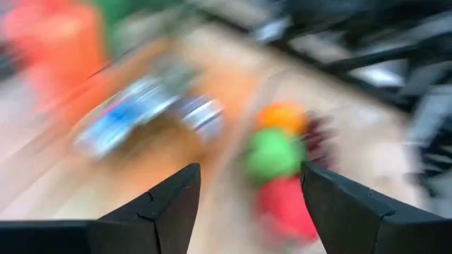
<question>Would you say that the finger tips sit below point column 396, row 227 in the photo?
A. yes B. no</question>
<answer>B. no</answer>
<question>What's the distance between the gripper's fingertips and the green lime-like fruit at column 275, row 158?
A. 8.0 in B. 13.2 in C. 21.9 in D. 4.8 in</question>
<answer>A. 8.0 in</answer>
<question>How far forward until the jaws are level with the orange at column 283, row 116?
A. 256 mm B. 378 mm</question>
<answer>A. 256 mm</answer>
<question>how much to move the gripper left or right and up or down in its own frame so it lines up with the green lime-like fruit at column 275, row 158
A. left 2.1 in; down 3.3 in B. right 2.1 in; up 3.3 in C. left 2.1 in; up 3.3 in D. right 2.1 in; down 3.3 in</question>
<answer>D. right 2.1 in; down 3.3 in</answer>
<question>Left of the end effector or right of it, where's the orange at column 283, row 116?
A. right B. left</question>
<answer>A. right</answer>
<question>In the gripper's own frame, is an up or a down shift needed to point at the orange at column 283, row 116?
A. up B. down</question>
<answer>B. down</answer>
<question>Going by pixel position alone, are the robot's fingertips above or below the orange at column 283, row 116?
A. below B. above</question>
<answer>A. below</answer>
